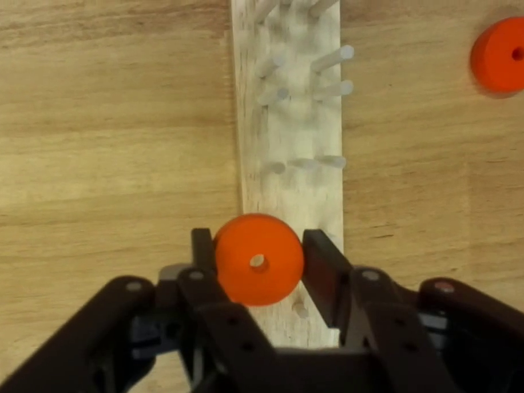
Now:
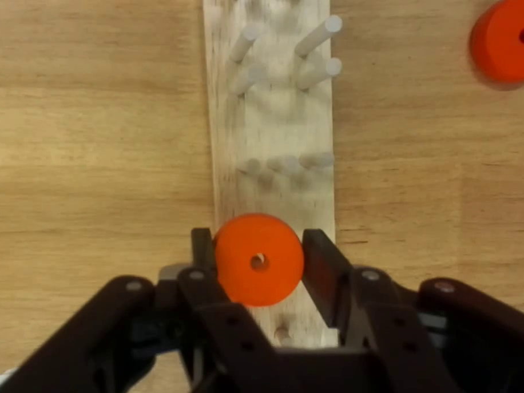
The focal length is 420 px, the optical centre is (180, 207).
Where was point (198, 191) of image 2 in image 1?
[248, 205]
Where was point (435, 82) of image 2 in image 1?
[442, 96]
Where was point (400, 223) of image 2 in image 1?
[419, 217]
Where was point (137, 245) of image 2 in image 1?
hidden
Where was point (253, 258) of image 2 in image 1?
moved
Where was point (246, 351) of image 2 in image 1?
on the gripper
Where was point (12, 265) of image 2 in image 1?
[95, 280]
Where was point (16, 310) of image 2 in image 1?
hidden
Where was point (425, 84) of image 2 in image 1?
[434, 98]
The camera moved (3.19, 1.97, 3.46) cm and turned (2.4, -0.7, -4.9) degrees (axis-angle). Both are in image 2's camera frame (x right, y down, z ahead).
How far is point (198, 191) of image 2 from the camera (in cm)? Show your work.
In image 1: (248, 205)
Lens distortion: small
With the camera's turn undone = (248, 205) rotated by (-2.4, 0.7, 4.9) degrees = (253, 229)
Parallax in x = 253 − 198 = 55 px
Pixels from centre = 253 − 180 = 73 px
Depth = (focal length × move right − pixels from centre × move ahead) ÷ parallax = (420 × 3.19 − 73 × 3.46) ÷ 55 = (1339.8 − 252.58) ÷ 55 = 1087.22 ÷ 55 = 19.8 cm
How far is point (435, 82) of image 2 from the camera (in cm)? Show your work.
In image 1: (442, 96)
Lens distortion: small
With the camera's turn undone = (442, 96) rotated by (-2.4, 0.7, 4.9) degrees = (455, 137)
Parallax in y = 137 − 82 = 55 px
Pixels from centre = 137 − 207 = -70 px
Depth = (focal length × move down − pixels from centre × move ahead) ÷ parallax = (420 × 1.97 − (-70) × 3.46) ÷ 55 = (827.4 − (-242.2)) ÷ 55 = 1069.6 ÷ 55 = 19.4 cm
